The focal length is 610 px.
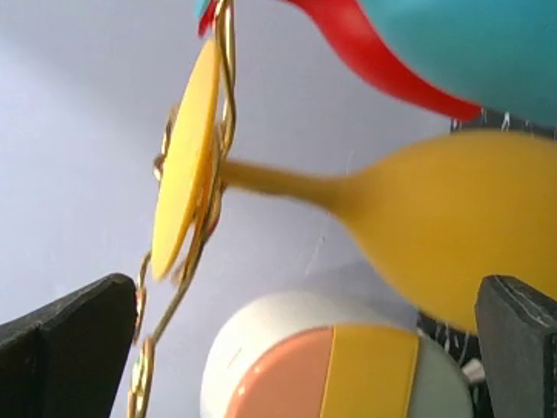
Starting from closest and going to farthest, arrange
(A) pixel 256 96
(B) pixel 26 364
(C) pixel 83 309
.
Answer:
1. (B) pixel 26 364
2. (C) pixel 83 309
3. (A) pixel 256 96

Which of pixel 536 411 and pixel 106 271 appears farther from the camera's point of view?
pixel 106 271

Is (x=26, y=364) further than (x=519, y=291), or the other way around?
(x=519, y=291)

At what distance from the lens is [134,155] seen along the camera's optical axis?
0.679 m

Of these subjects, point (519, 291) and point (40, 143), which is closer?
point (519, 291)

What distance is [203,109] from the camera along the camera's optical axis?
0.620 feet

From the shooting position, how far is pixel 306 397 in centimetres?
50.1

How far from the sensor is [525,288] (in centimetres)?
12.6

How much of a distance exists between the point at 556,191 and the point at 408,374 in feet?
1.116

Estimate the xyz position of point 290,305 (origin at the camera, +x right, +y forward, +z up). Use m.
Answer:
(0.013, 0.620, -0.098)

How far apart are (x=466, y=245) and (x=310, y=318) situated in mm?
353

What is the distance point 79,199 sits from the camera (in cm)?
66.9

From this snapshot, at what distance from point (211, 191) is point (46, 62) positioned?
534mm

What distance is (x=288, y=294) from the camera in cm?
67.2

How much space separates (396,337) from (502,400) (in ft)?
1.319

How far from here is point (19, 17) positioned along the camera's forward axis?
0.646 m

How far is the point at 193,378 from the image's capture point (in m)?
0.708

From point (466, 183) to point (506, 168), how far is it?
17 mm

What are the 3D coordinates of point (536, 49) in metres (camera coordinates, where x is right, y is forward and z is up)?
(0.103, 0.234, 0.064)

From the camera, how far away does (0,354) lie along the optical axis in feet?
0.308

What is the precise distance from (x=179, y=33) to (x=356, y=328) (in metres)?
0.382

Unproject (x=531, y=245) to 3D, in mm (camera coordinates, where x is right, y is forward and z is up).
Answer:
(90, 208, -13)

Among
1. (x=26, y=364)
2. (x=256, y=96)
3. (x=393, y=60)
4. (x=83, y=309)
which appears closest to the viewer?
(x=26, y=364)
